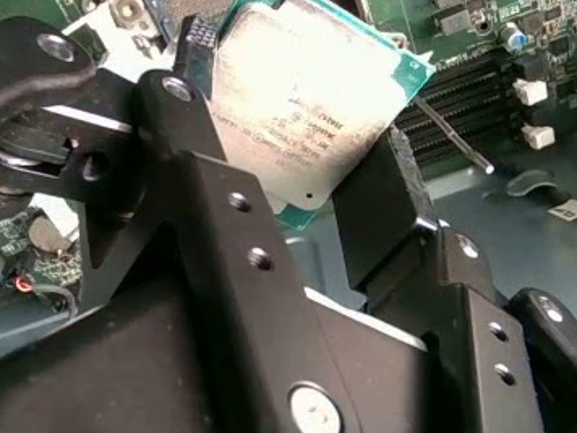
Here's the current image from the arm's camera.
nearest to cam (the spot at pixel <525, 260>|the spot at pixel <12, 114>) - the spot at pixel <12, 114>
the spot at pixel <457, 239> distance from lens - 0.133 meters
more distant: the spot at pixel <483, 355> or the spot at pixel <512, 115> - the spot at pixel <512, 115>
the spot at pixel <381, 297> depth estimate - 0.133 meters
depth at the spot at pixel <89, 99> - 0.107 meters
